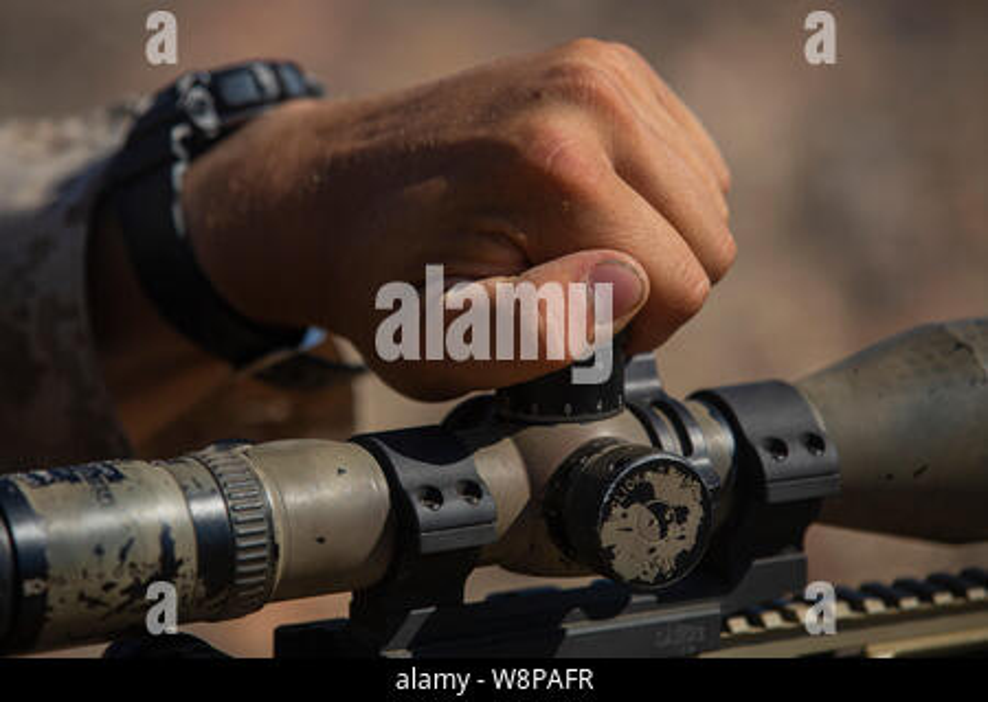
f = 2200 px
The width of the black wristwatch @ (163, 222) is 41 millimetres.
The photo places the black wristwatch @ (163, 222) at a depth of 585 millimetres.
